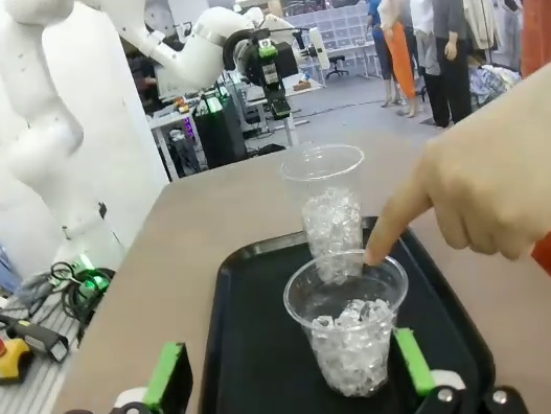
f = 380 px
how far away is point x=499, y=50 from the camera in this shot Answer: 153.8in.
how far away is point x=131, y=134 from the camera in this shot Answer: 69.0in.
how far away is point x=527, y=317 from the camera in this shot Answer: 11.5in.
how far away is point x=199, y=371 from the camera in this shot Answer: 13.9in.
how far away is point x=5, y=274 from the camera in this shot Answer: 74.3in.
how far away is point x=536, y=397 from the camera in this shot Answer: 8.7in.
